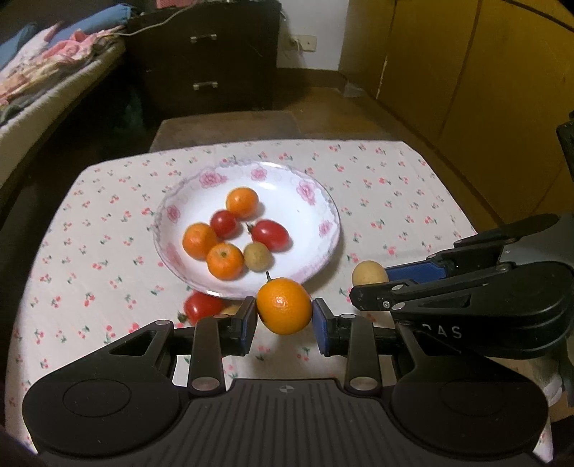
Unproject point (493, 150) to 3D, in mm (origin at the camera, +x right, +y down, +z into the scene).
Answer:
(582, -258, 552)

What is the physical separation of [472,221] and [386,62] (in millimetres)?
740

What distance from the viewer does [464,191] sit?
0.703 m

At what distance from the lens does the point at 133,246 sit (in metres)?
0.262

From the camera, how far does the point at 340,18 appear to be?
1036 millimetres

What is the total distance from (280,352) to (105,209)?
0.283 meters

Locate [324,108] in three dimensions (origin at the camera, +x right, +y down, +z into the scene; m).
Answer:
(0.185, -0.645, 1.175)

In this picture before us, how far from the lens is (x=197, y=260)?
0.812ft

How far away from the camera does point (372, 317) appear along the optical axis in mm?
236

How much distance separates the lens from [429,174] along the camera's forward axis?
38.7 cm

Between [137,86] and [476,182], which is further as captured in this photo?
[137,86]

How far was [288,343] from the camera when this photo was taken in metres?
0.216

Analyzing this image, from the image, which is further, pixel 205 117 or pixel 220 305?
pixel 205 117

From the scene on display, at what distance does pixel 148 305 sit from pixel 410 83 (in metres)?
1.064

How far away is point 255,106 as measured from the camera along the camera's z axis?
39.81 inches

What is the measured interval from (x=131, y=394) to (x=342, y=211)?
301mm

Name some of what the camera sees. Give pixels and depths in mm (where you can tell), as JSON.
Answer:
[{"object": "floral plate", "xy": [309, 201], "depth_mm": 299}, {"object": "red tomato", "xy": [201, 307], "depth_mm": 202}, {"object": "small orange", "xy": [284, 306], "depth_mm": 141}, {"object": "dark drawer cabinet", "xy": [205, 58], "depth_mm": 788}, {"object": "yellow wardrobe", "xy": [484, 65]}]

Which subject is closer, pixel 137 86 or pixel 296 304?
pixel 296 304
